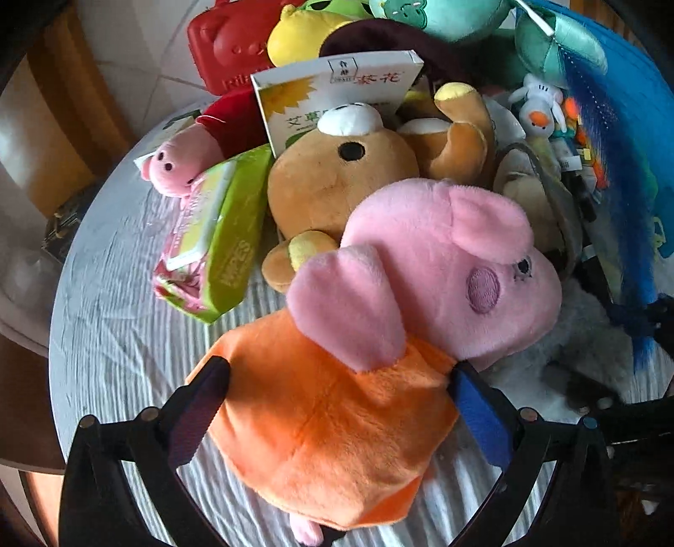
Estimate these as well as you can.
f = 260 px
lens-to-point (343,335) distance	82 mm.
can see the small pink pig	Yes.
straight-line distance the brown bear at (337,181) to point (429,144)	74 mm.
point (160,203) distance from viewpoint	281 mm.
